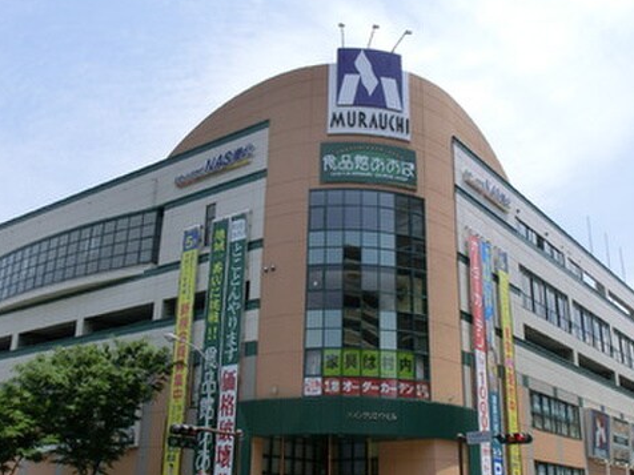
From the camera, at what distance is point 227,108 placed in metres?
52.0

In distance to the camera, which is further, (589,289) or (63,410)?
(589,289)

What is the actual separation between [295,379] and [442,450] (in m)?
9.24

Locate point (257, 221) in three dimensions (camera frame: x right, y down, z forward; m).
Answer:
(-3.68, -1.00, 46.05)

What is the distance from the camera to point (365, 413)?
39.6m

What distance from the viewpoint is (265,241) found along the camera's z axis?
148ft

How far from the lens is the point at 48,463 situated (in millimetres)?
50454

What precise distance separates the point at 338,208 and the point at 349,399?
1154 cm

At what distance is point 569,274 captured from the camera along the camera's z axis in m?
65.6

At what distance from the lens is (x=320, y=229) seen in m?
44.1

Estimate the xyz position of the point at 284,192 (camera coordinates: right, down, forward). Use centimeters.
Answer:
(-201, -280, 4563)

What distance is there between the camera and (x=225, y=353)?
4355cm

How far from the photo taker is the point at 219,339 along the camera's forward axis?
4403 centimetres

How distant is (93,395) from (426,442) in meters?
18.4

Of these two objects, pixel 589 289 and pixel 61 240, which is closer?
pixel 61 240

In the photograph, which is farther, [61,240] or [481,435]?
[61,240]

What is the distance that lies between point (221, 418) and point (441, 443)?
41.0 feet

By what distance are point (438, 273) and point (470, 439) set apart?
1236 centimetres

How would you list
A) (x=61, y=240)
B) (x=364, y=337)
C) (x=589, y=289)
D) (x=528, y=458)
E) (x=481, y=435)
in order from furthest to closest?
(x=589, y=289), (x=61, y=240), (x=528, y=458), (x=364, y=337), (x=481, y=435)

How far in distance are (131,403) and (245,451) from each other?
22.6 feet

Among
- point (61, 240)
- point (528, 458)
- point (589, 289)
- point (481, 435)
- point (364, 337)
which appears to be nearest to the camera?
point (481, 435)

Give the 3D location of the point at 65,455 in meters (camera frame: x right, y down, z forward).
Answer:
(-13.63, 11.87, 40.24)

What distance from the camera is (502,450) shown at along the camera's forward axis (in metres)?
46.3
